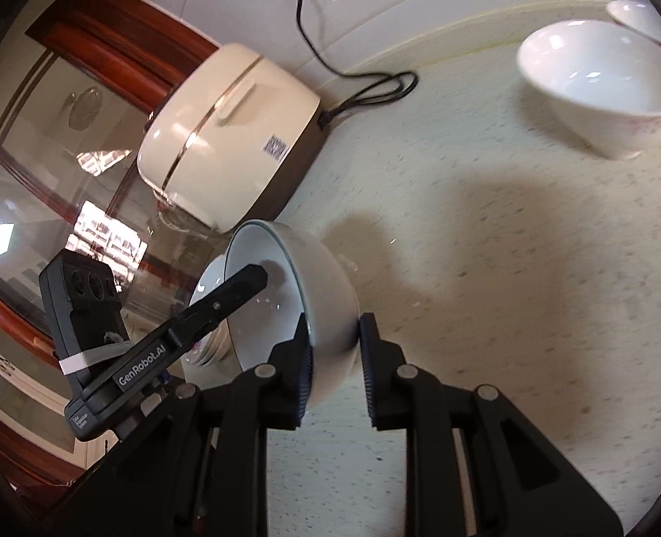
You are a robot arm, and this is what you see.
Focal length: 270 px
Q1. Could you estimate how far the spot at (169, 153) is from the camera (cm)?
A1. About 25.2 cm.

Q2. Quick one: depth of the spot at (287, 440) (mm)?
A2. About 164 mm.

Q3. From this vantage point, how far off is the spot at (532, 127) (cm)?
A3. About 12.9 cm.

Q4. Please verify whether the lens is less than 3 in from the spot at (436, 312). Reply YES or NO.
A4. NO.

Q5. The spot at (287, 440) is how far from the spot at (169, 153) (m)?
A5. About 0.317 m.

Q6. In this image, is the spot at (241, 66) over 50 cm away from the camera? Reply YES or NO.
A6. NO.

